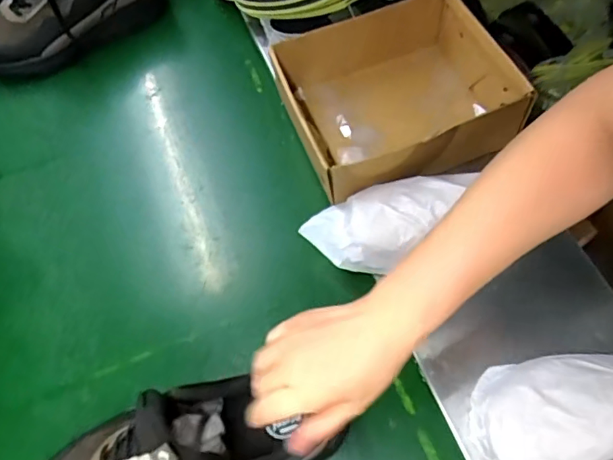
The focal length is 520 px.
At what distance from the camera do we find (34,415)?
587 millimetres

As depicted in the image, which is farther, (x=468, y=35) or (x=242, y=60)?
(x=242, y=60)

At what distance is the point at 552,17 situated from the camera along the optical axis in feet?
4.623

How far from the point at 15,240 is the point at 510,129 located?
647 mm

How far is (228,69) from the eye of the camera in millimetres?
790

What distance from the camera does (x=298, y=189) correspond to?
0.712m

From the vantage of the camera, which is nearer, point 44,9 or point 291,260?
point 291,260

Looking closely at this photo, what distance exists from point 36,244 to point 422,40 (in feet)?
1.929

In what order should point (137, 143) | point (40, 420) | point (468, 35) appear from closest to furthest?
point (40, 420) → point (468, 35) → point (137, 143)

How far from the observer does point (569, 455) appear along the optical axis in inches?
17.80

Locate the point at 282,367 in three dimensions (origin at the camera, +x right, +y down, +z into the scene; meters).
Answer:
(-0.017, 0.101, 0.390)

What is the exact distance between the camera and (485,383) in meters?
0.521

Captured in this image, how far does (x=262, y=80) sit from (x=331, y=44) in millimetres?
139

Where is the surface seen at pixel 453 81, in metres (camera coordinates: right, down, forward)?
(0.210, -0.213, 0.725)

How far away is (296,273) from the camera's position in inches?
25.82

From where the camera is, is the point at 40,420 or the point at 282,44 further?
the point at 282,44

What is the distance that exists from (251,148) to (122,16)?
0.318 meters

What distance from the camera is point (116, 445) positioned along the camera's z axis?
0.479 metres

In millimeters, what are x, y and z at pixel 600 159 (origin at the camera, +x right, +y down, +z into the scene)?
(198, -48, 339)

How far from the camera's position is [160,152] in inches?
29.53

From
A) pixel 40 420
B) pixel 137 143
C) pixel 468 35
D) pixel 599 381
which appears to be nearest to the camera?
pixel 599 381

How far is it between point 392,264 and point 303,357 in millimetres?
215

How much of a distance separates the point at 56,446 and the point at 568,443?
0.503 metres
